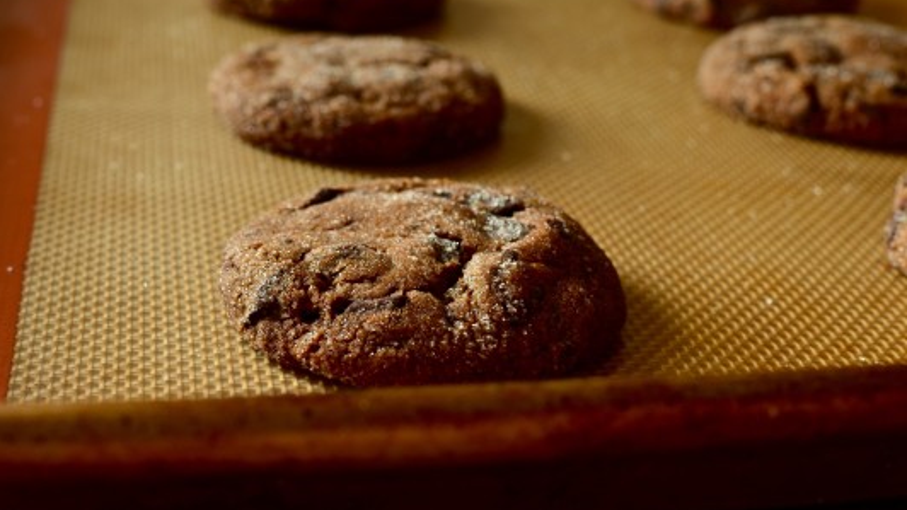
far object the cookie @ (421, 285) vs the surface at (48, 415) ... cookie @ (421, 285)
the surface at (167, 162) depth estimate (inches) ... 15
deeper object, the surface at (532, 289) vs the surface at (791, 210) ... surface at (791, 210)
line length the surface at (791, 210) to the cookie @ (421, 285) (inches) ... 4
